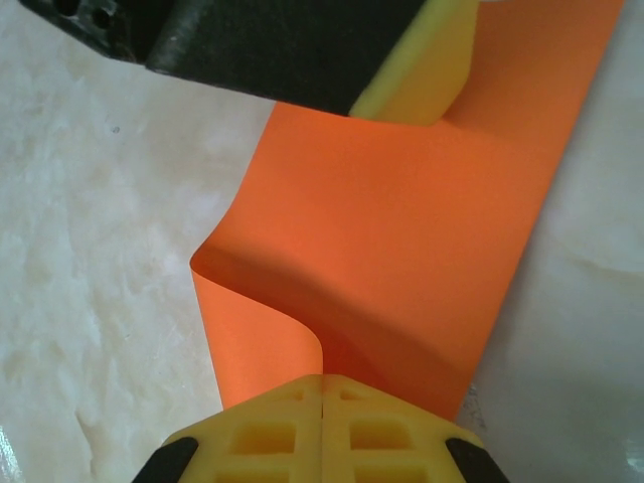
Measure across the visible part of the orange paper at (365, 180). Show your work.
Actual size ~ 9.2 cm
Endpoints: (262, 138), (524, 244)
Size in pixels = sqrt((524 - 262)**2 + (244 - 138)**2) = 283 px
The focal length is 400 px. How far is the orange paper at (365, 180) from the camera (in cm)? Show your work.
Distance from the camera = focal length * actual size / size in pixels = 400 * 9.2 / 283 = 13.0 cm
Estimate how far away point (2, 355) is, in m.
0.178
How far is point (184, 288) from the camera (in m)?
0.145
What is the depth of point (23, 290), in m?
0.181
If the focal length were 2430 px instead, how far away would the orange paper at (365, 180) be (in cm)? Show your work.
Distance from the camera = focal length * actual size / size in pixels = 2430 * 9.2 / 283 = 79.0 cm
